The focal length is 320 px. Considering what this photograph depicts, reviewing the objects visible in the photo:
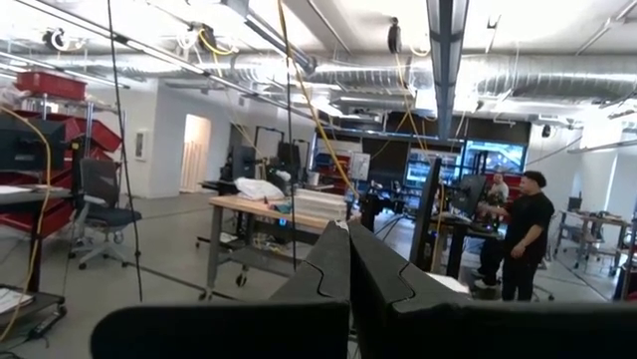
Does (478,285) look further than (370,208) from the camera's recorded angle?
Yes

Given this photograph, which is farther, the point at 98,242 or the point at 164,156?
the point at 164,156

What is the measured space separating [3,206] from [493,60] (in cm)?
488.6

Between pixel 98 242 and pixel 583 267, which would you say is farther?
pixel 583 267

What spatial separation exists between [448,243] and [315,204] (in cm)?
218.2

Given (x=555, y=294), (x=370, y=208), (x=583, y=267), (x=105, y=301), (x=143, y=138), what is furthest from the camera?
(x=143, y=138)

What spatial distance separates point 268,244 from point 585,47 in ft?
13.717

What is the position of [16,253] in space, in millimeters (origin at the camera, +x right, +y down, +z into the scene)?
(-3173, 736, 3324)

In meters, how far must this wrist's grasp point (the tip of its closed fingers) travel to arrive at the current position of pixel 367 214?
1.041

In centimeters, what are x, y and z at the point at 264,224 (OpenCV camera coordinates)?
(-65.0, 47.7, 368.3)

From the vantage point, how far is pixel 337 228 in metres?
0.097

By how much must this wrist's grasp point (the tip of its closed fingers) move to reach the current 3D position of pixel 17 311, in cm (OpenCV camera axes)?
(-223.0, 92.0, 222.8)

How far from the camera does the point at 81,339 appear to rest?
2.354m

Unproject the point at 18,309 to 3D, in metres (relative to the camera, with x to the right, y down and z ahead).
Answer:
(-2.239, 0.935, 2.365)

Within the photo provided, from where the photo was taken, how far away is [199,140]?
641.6 centimetres

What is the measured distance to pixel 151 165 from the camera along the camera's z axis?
6075 millimetres

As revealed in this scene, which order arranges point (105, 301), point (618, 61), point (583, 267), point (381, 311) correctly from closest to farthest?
point (381, 311)
point (105, 301)
point (618, 61)
point (583, 267)

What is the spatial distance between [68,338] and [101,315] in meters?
0.347

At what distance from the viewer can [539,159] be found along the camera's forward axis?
526.9 cm

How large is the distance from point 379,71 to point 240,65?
80.18 inches

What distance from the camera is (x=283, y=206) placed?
116.87 inches

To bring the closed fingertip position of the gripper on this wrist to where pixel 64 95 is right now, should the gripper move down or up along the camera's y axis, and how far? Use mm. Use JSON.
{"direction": "up", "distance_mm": 1012}

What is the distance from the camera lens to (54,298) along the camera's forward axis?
2.600 metres

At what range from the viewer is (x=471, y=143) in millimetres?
5376

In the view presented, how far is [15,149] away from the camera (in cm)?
221.9

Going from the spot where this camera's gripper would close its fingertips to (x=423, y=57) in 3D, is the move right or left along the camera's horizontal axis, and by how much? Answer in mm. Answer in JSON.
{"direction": "right", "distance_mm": 1291}

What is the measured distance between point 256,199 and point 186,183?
3706 mm
